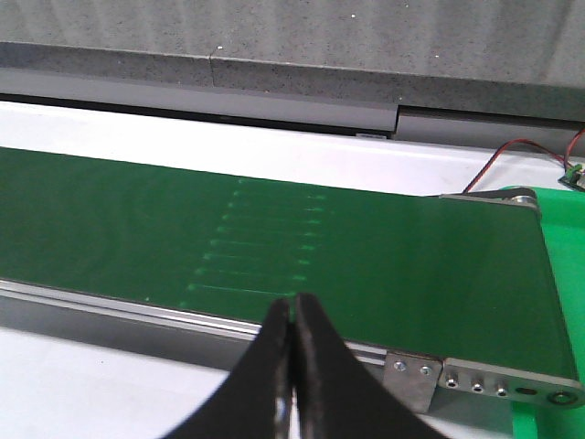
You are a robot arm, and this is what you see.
(1) Checking: how far is pixel 271,92 from my camera right now (mm)? Digits only.
Solution: 546
(2) How far does pixel 142,108 sit from pixel 277,253 (mm)? Digits only.
Solution: 385
(3) Estimate how far from the lens pixel 61,126 is. (Unit: mm) Digits only.
Solution: 610
(4) Pixel 61,126 and pixel 267,354: distance (mm)? Digits only.
Solution: 622
(5) What's the straight distance from pixel 498,34 over to pixel 547,106 (mm)? Digits only.
Solution: 138
(6) Depth-wise, pixel 267,354 or pixel 547,106: which comes first?
Solution: pixel 267,354
(7) Can you tell how far pixel 498,34 is from the camera (mm)? Digits only.
Solution: 564
(8) What's the depth of pixel 277,253 in this frame (mm)? Digits only.
Solution: 344
